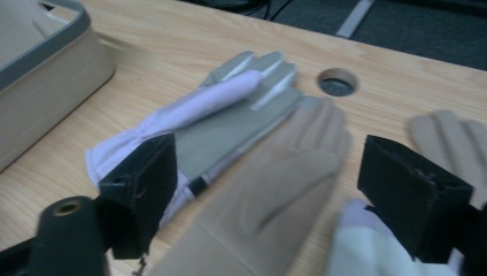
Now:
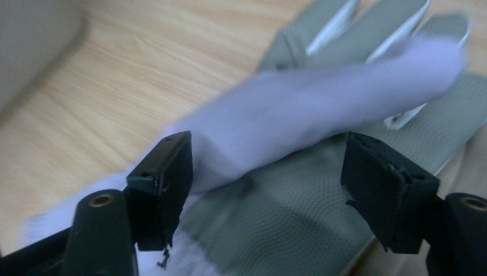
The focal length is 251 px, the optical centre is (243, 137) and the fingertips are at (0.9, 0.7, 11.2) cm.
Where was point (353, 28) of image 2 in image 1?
[245, 69]
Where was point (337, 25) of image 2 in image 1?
[239, 68]
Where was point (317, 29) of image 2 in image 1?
[229, 70]
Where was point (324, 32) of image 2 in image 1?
[232, 71]
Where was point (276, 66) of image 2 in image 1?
[205, 85]
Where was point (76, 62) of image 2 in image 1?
[107, 89]
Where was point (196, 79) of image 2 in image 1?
[171, 96]
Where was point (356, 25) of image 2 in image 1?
[244, 68]
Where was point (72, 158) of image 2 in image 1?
[103, 133]
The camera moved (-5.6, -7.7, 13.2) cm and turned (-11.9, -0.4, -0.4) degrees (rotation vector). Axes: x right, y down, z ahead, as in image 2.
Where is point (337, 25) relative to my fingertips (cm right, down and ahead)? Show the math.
Match in image 1: (239, 68)
Lens distortion: small
Without the rotation = (239, 68) rotated by (11.9, 0.4, 0.4) degrees = (241, 8)
Parallax in x = 241 − 337 = -96 px
Pixels from centre = 241 − 243 = -2 px
Depth = (focal length × move right − pixels from centre × move ahead) / parallax = (251 × (-5.6) − (-2) × 13.2) / (-96) = (-1405.6 − (-26.4)) / (-96) = -1379.2 / (-96) = 14.4 cm
Right of the camera = (x − centre x) × depth / focal length = (337 − 243) × 14.4 / 251 = 5.4 cm
Down from the camera = (y − centre y) × depth / focal length = (25 − 137) × 14.4 / 251 = -6.4 cm
Offset = (right, down, depth) − fingertips = (5.4, -6.4, 14.4) − (0.9, 0.7, 11.2) = (4.5, -7.1, 3.2) cm
Would closing now pinch that exact spot? no
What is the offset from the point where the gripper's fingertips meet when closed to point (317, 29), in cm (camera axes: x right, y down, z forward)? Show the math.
Match in image 1: (229, 70)
Lens distortion: small
Without the rotation = (229, 70) rotated by (11.9, 0.4, 0.4) degrees = (230, 10)
Parallax in x = 230 − 317 = -87 px
Pixels from centre = 230 − 243 = -13 px
Depth = (focal length × move right − pixels from centre × move ahead) / parallax = (251 × (-5.6) − (-13) × 13.2) / (-87) = (-1405.6 − (-171.6)) / (-87) = -1234 / (-87) = 14.2 cm
Right of the camera = (x − centre x) × depth / focal length = (317 − 243) × 14.2 / 251 = 4.2 cm
Down from the camera = (y − centre y) × depth / focal length = (29 − 137) × 14.2 / 251 = -6.1 cm
Offset = (right, down, depth) − fingertips = (4.2, -6.1, 14.2) − (0.9, 0.7, 11.2) = (3.3, -6.8, 3.0) cm
Would closing now pinch that exact spot? no
